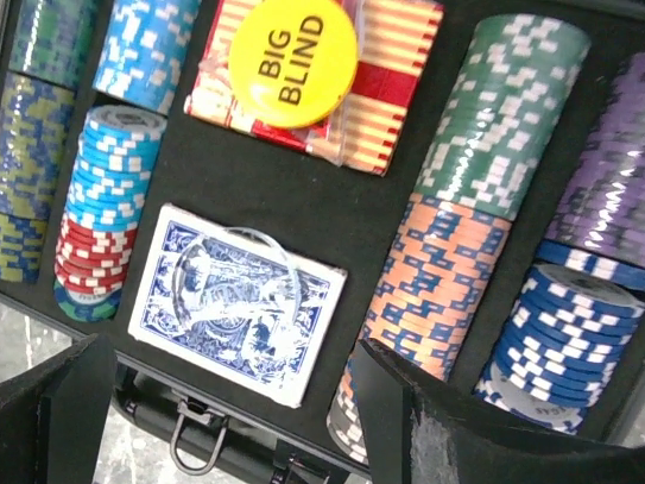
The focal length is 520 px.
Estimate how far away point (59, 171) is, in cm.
26.0
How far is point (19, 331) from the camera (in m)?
0.349
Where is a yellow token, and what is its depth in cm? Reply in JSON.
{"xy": [293, 48], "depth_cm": 19.2}
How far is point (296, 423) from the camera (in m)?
0.237
